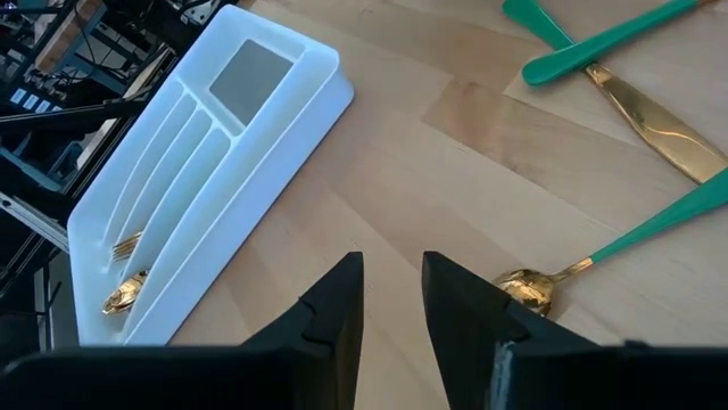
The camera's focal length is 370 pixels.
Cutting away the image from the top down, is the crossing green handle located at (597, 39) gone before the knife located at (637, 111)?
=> yes
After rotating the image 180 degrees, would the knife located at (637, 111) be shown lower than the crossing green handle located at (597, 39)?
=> no
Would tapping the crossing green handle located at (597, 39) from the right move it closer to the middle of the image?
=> yes
